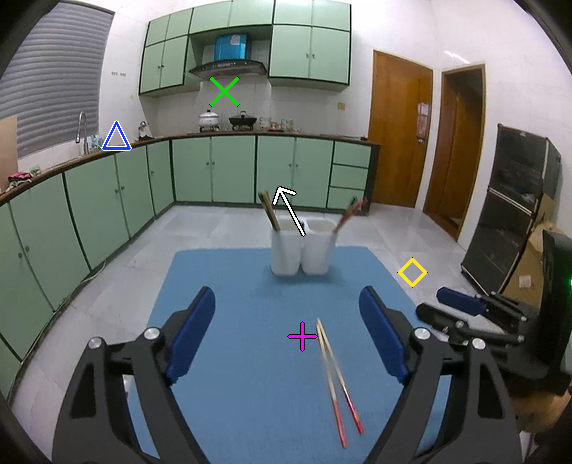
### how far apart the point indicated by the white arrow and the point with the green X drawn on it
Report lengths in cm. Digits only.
143

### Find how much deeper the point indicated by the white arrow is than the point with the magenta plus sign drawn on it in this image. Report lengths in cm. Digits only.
181

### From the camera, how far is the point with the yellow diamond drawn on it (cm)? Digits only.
141

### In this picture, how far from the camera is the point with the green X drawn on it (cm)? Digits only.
216

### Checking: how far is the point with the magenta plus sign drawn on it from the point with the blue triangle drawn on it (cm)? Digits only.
250

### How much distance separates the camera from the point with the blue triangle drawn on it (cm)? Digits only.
159

